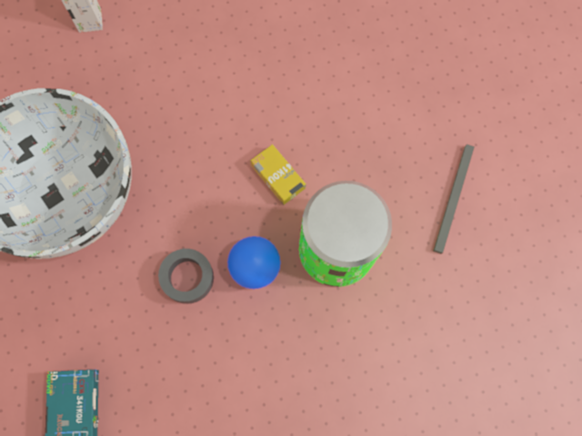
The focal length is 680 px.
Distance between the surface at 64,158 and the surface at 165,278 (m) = 0.166
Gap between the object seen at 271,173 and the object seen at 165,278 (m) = 0.092
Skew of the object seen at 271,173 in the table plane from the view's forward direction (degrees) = 42
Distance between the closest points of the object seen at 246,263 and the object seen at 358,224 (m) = 0.020
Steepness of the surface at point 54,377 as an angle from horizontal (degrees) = 0
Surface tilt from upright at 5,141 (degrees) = 31
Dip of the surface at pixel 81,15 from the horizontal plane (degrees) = 90
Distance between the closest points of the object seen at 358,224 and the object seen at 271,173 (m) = 0.030
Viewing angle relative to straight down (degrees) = 15
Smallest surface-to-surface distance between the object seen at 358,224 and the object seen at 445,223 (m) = 0.057
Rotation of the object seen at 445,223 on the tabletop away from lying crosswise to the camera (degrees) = 71
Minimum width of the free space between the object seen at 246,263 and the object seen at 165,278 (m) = 0.016
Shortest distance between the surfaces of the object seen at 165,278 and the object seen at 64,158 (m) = 0.057
